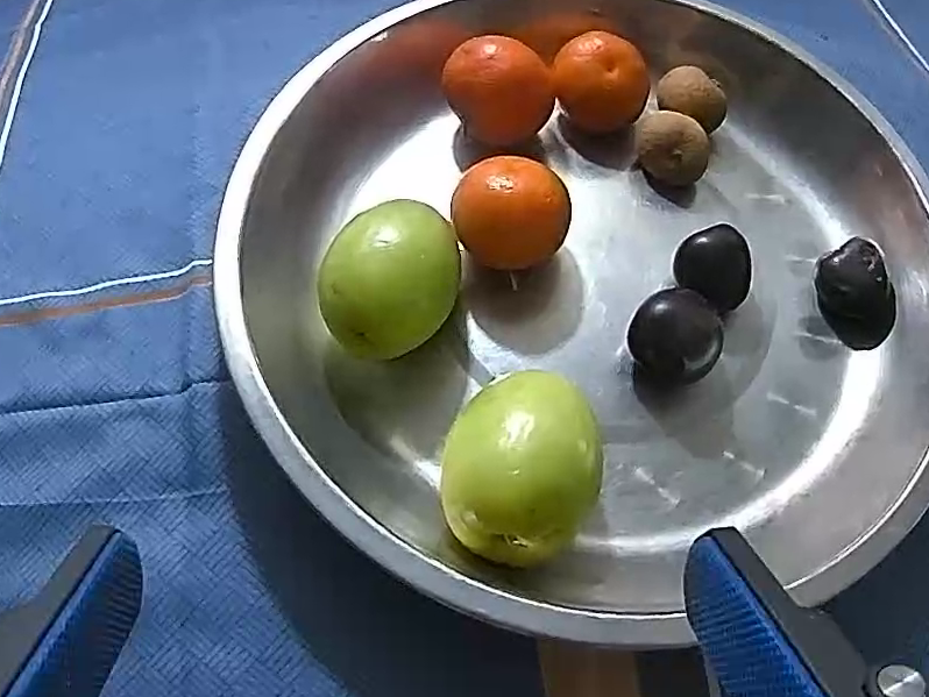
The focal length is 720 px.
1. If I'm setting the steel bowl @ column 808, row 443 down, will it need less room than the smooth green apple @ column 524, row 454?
no
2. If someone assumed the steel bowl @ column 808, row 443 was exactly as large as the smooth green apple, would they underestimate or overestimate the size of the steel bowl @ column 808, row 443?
underestimate
